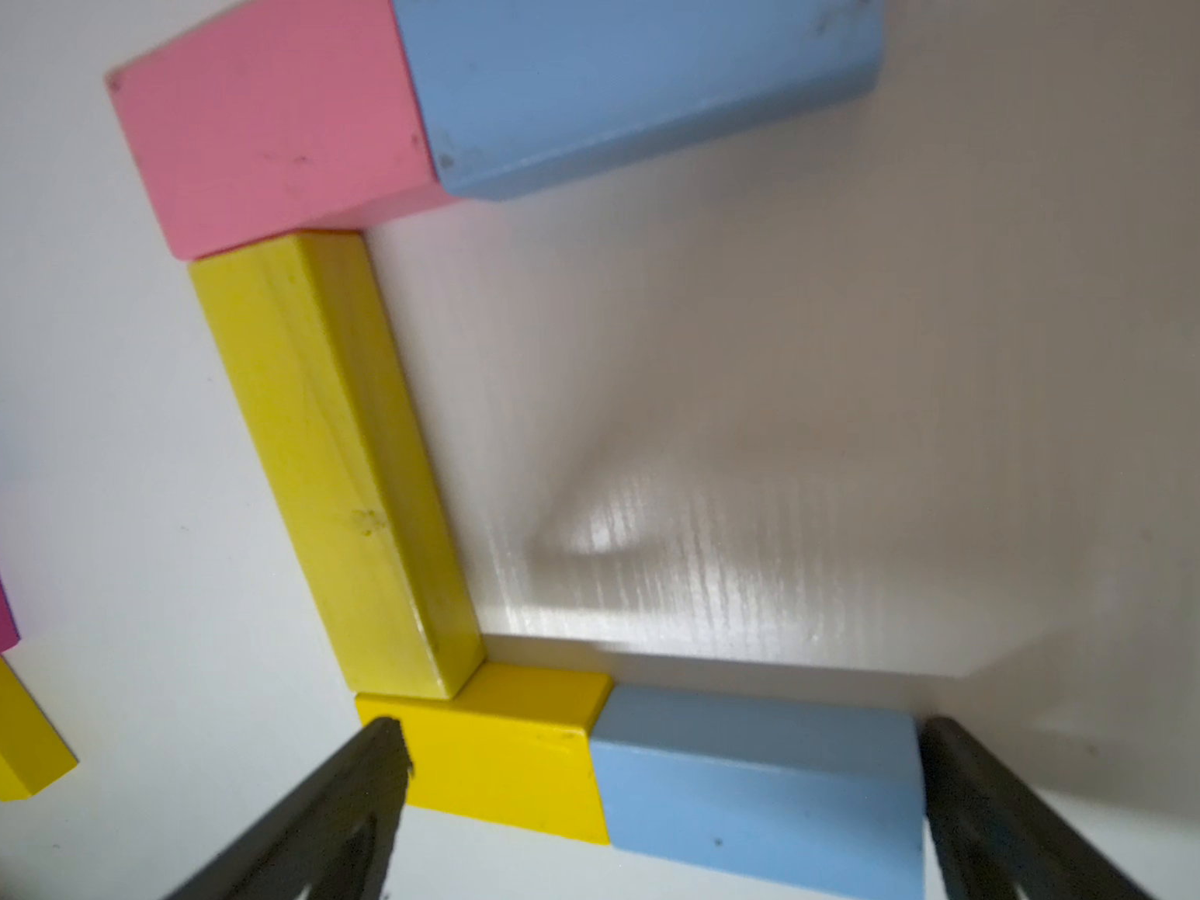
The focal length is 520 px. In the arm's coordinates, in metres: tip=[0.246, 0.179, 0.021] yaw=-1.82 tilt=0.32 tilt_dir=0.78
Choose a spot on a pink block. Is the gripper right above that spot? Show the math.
Pink block: pixel (265, 137)
Where the gripper would land: (656, 746)
Error right in the image ≈ -0.063 m
Error up in the image ≈ 0.097 m
Image right, in the arm's axes = (cos(yaw), sin(yaw)) = (cos(-1.82), sin(-1.82)) = (-0.247, -0.969)
Image up, in the arm's axes = (-sin(yaw), cos(yaw)) = (0.969, -0.247)
Move = error right × image right + error up × image up = -0.063 × (-0.247, -0.969) + 0.097 × (0.969, -0.247) = (0.110, 0.037) m
Target = tip + move = (0.246, 0.179) + (0.110, 0.037) = (0.356, 0.216) m
Length of the move = √(0.110² + 0.037²) = 0.116 m
Lined up (within 0.02 m)? 0.116 ≥ 0.02, so no
